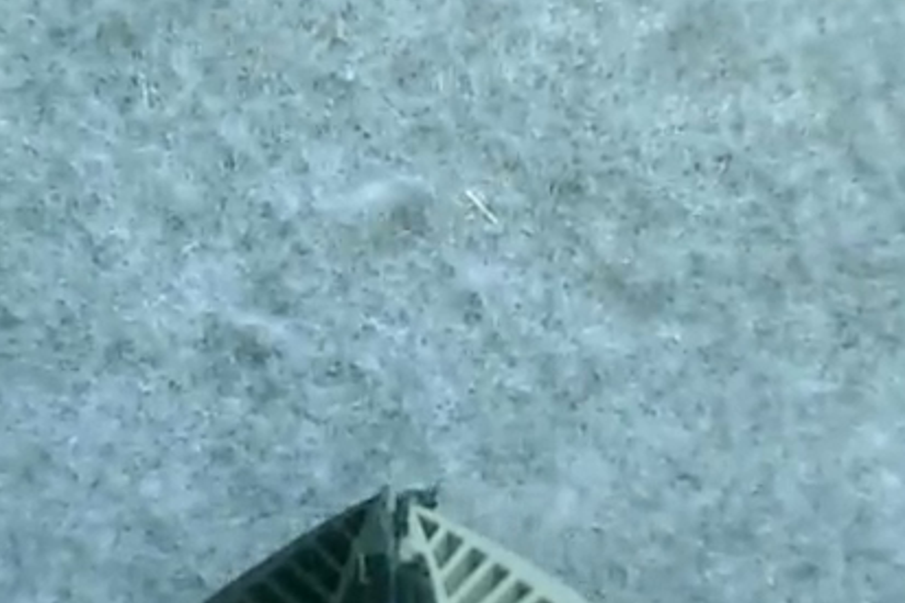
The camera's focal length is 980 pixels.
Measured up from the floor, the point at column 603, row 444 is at zero centimetres.
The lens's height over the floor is fourteen centimetres.
